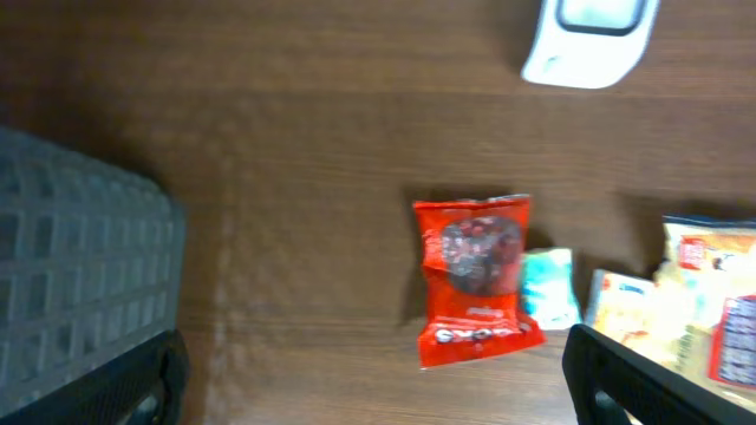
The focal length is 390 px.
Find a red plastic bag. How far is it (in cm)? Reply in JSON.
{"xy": [478, 328], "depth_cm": 35.7}
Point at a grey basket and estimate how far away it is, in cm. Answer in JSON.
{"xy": [92, 222], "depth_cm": 26.7}
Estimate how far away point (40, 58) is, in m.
0.463
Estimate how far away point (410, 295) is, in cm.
40.1
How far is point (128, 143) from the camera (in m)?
0.444
